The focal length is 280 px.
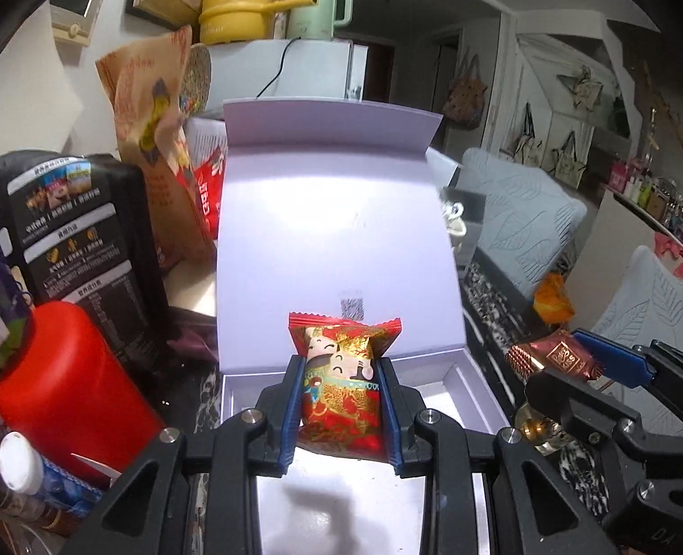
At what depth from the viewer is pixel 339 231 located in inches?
9.65

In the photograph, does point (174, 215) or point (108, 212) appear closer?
point (108, 212)

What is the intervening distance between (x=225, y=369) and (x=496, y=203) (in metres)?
0.732

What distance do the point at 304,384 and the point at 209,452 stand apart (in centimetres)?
4.7

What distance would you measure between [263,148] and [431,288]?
0.219 meters

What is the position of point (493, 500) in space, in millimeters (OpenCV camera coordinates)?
(41, 59, 47)

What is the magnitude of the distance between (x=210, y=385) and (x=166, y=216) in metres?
0.171

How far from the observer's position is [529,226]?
0.542 m

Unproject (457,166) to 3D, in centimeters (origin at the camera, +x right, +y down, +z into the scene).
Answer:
(16.1, -15.7, 33.9)

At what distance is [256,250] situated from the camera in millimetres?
226

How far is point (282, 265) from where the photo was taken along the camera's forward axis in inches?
8.94

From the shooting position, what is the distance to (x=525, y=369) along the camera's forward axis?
9.4 cm

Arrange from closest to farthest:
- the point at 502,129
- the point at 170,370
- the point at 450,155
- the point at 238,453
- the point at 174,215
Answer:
1. the point at 238,453
2. the point at 174,215
3. the point at 170,370
4. the point at 502,129
5. the point at 450,155

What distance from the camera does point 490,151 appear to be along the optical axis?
1531mm

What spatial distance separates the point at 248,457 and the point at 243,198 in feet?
0.732

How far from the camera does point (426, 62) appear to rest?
2.316 m

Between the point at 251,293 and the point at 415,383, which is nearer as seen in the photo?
the point at 251,293

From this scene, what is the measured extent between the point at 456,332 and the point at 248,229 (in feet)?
0.701

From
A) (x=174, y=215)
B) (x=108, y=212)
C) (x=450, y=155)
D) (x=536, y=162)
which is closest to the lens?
(x=108, y=212)

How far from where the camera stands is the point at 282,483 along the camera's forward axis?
174 millimetres

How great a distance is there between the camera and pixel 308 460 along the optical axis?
194mm

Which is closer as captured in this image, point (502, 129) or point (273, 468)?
point (273, 468)

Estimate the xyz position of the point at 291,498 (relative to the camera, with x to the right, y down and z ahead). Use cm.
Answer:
(-3.9, 17.4, 16.4)
